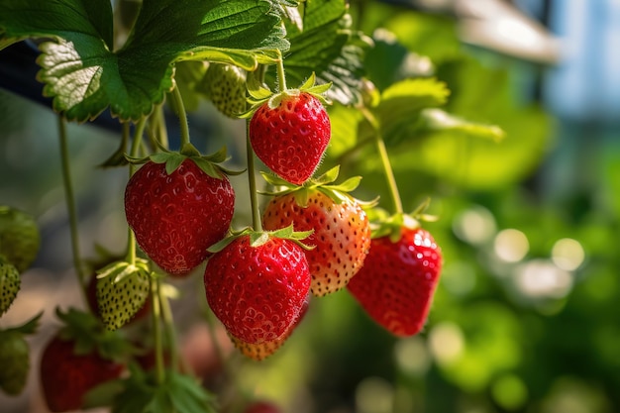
Give me a length estimate for the unripe green strawberry located at [122, 291].
Answer: about 24 millimeters
What does the unripe green strawberry located at [122, 291] measure across?
Answer: about 16 millimeters
Quick check: width of the ripe red strawberry located at [178, 213]?
Answer: about 33 millimeters
So how long's the strawberry located at [327, 228]?
Answer: about 43 millimeters
From the image, estimate how long the green calyx located at [191, 154] really is.
Answer: about 36 millimeters
